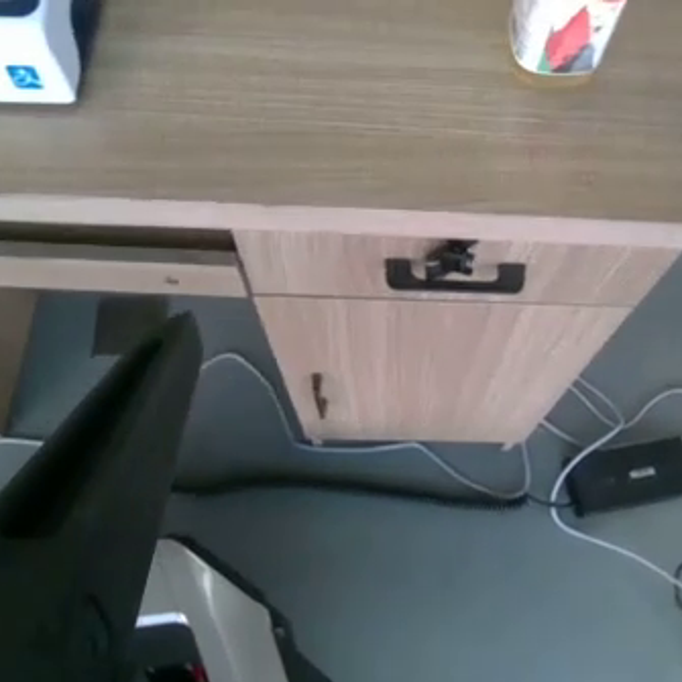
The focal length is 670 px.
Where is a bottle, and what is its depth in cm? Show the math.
Position in the image: (562, 29)
Edges: (512, 42), (607, 42)
Apparent size = 607 - 512 = 95 px
Real size ≈ 6.1 cm
Distance from the camera = focal length * real size / apparent size = 670 * 6.1 / 95 = 43.0 cm
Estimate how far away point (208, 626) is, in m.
0.752
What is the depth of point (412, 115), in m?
0.437
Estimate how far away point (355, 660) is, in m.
0.979
